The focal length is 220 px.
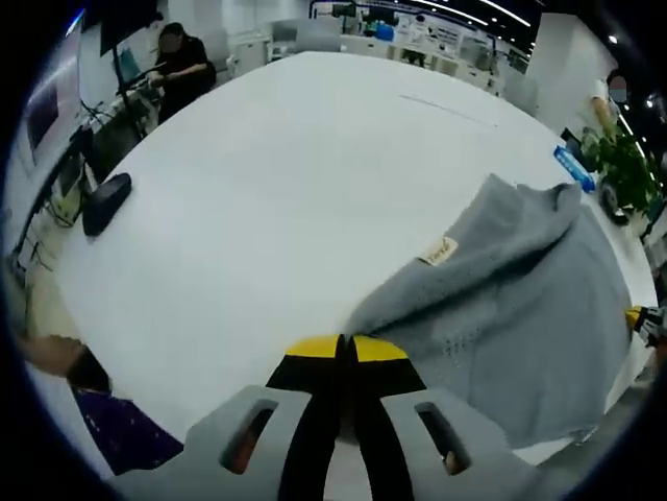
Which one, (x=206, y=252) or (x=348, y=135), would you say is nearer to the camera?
(x=206, y=252)

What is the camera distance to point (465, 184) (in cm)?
23.3

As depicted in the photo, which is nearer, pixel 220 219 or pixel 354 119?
pixel 220 219

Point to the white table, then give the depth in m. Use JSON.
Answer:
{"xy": [281, 179], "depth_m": 0.212}

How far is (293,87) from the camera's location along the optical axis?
383 millimetres

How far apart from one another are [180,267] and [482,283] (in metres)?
0.24

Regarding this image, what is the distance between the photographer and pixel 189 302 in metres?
0.14

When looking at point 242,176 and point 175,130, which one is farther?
point 175,130

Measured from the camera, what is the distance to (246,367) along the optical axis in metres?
0.12

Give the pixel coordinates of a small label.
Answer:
[439, 251]

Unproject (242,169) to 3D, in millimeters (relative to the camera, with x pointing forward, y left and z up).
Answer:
(219, 110, 83)

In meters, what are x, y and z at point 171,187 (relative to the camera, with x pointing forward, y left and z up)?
(0.201, 0.205, 0.069)

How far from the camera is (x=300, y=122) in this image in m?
0.28

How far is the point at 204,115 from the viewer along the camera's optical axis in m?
0.31

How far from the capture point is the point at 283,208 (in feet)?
0.63

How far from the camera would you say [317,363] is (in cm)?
8.4

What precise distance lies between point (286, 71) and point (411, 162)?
0.52 metres

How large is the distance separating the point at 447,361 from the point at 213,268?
18.0 centimetres

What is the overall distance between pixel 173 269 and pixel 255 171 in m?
0.13
